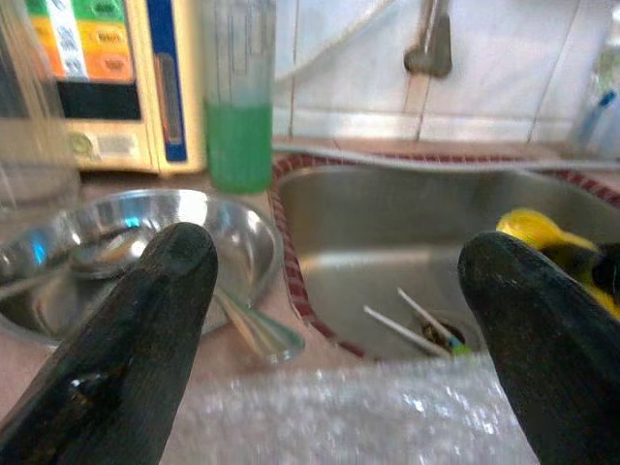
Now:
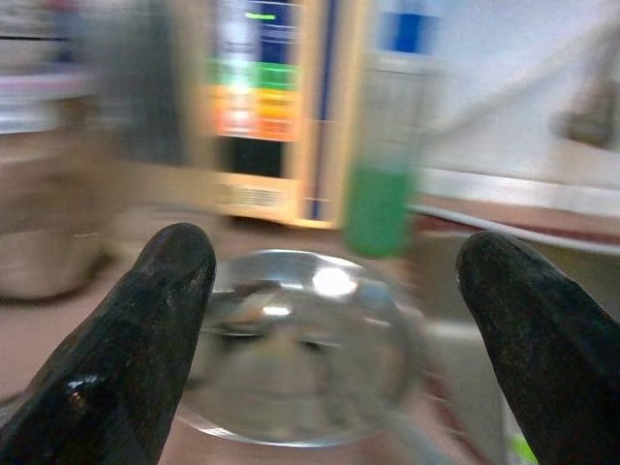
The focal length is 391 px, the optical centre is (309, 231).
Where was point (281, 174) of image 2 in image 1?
[129, 118]
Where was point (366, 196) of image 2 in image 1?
[224, 133]
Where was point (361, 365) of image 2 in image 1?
[227, 283]
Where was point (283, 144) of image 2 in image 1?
[127, 85]
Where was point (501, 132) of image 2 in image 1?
[355, 69]
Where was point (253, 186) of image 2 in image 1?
[103, 133]
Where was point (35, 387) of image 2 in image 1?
on the gripper
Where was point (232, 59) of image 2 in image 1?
out of view
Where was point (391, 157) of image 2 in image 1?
[242, 91]
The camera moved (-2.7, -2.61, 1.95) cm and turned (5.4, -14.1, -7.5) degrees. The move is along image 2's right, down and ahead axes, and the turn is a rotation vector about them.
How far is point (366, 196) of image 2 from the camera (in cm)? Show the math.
Match in image 1: (224, 133)
Lens distortion: small
Without the rotation = (224, 133) rotated by (-5.4, 14.1, 7.5) degrees = (333, 169)
Shift in x = 333 - 366 = -33 px
Pixels from centre = 333 - 309 = 24 px
Depth = (focal length * move right - pixels from centre * move ahead) / shift = (391 * (-2.7) - 24 * 1.95) / (-33) = (-1055.7 - 46.8) / (-33) = -1102.5 / (-33) = 33.4 cm
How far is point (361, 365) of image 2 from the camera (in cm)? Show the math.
Match in image 1: (227, 283)
Lens distortion: small
Without the rotation = (227, 283) rotated by (-5.4, 14.1, 7.5) degrees = (315, 315)
Shift in y = 315 - 365 = -50 px
Pixels from centre = 315 - 231 = 84 px
Depth = (focal length * move down - pixels from centre * move ahead) / shift = (391 * (-2.61) - 84 * 1.95) / (-50) = (-1020.51 - 163.8) / (-50) = -1184.31 / (-50) = 23.7 cm
